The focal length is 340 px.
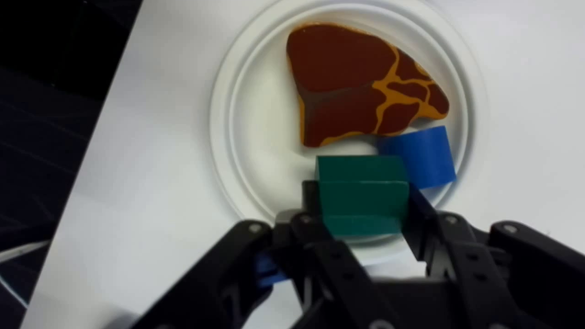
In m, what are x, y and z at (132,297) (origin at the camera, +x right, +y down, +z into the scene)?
(-0.087, 0.072, 0.183)

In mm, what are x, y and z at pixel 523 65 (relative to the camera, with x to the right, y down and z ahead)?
(128, -55, 186)

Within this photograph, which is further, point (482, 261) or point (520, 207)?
point (520, 207)

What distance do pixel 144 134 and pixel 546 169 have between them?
222 mm

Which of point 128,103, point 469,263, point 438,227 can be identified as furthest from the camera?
point 128,103

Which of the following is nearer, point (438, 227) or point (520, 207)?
point (438, 227)

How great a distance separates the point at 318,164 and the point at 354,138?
0.122 feet

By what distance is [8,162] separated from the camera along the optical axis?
0.86 meters

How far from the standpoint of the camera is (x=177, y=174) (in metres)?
0.18

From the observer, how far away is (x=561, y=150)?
188mm

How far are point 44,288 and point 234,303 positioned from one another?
14.6 cm

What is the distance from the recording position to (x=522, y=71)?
0.609 ft

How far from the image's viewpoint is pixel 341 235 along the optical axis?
0.15 meters

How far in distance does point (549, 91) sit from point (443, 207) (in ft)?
0.29

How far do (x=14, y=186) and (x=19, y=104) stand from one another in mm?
206

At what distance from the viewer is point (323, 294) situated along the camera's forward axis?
0.09 meters

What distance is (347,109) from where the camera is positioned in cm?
17.9

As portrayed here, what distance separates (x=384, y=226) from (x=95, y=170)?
0.494ft

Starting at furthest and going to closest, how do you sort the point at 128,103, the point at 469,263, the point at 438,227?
the point at 128,103, the point at 438,227, the point at 469,263

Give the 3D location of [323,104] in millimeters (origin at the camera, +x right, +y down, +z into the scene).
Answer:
(16, -32, 179)

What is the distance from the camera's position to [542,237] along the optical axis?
11.2 cm

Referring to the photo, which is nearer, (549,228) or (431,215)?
(431,215)

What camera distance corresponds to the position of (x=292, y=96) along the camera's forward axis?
18.2 cm
